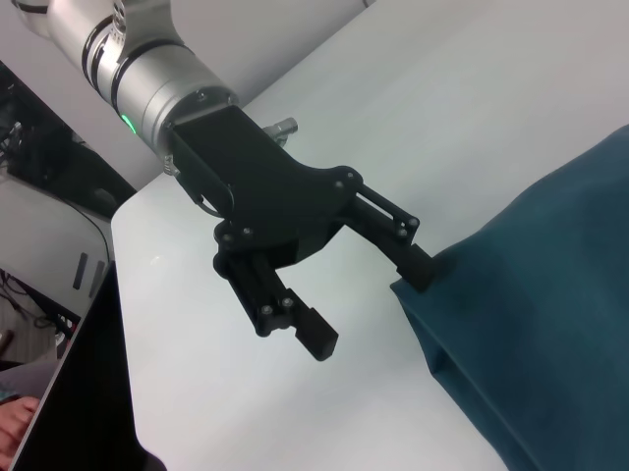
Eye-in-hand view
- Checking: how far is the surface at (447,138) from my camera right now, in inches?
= 20.2
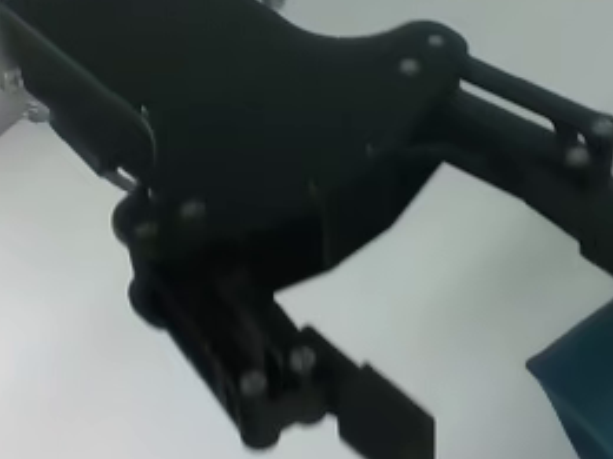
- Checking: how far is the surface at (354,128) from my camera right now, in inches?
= 11.4
